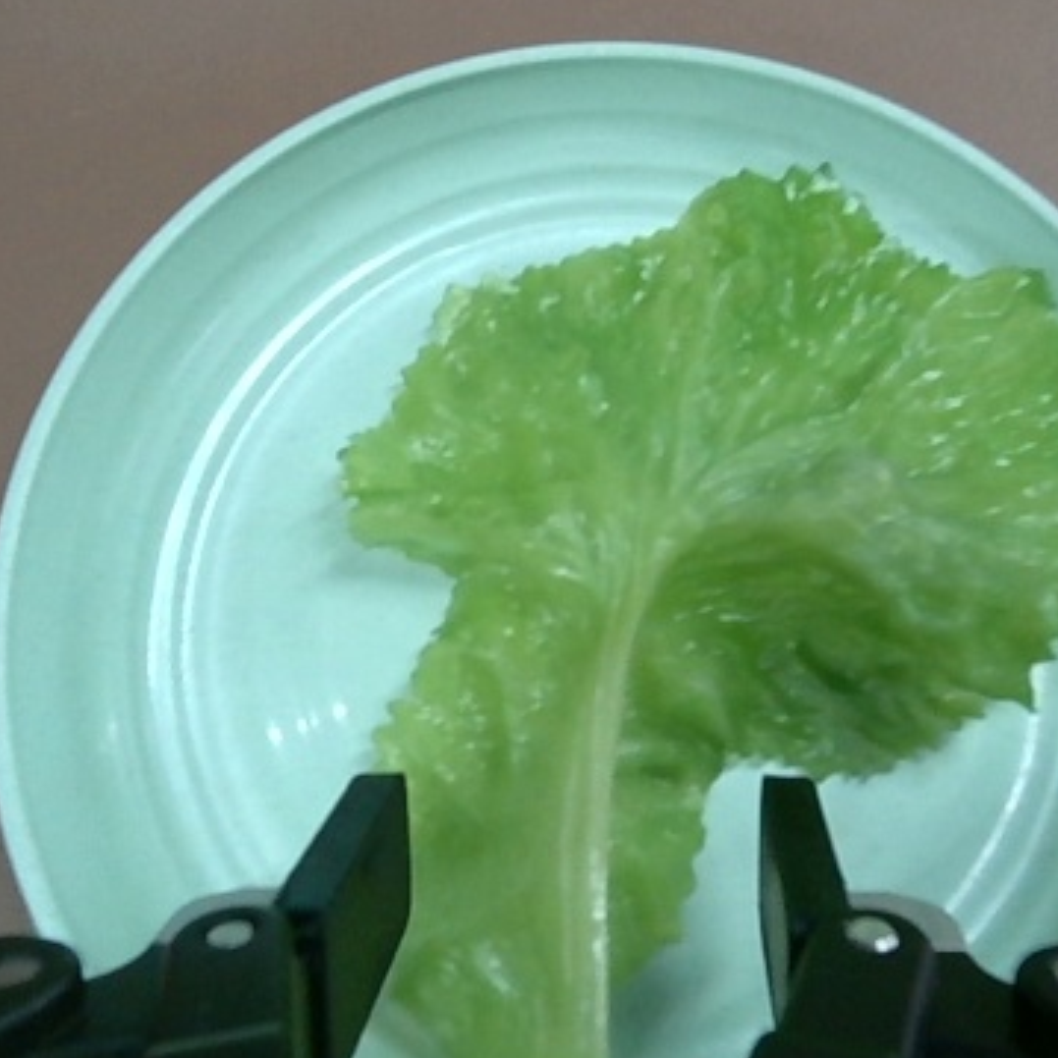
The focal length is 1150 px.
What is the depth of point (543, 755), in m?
0.166
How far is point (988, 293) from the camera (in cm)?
20.3
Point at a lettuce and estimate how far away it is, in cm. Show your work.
Pixel: (764, 484)
Edges: (427, 342), (841, 774)
Size in pixels = sqrt((841 - 427)^2 + (774 - 342)^2) = 598 px
Real size: about 10.2 cm
Depth = focal length * real size / size in pixels = 1150 * 10.2 / 598 = 19.6 cm
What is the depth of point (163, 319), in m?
0.185
